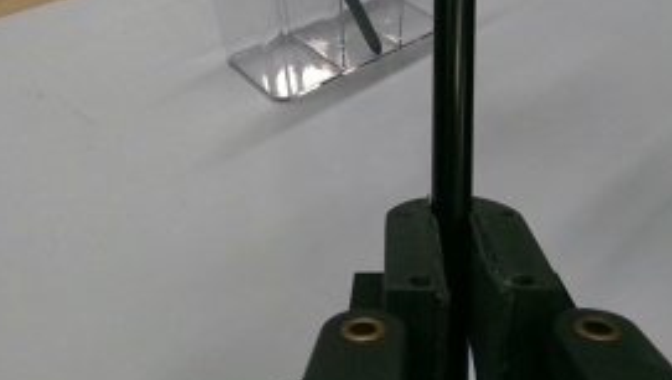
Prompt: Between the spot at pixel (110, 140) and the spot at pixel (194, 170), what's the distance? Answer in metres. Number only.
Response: 0.051

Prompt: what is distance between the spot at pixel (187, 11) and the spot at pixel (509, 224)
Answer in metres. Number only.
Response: 0.328

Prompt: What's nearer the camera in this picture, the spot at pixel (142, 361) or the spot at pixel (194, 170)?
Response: spot at pixel (142, 361)

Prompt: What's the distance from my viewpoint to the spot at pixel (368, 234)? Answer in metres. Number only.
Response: 0.225

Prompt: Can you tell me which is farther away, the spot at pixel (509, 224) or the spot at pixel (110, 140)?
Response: spot at pixel (110, 140)

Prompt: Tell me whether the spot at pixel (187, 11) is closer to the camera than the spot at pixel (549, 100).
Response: No.

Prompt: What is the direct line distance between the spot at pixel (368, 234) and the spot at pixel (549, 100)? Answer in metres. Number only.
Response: 0.134

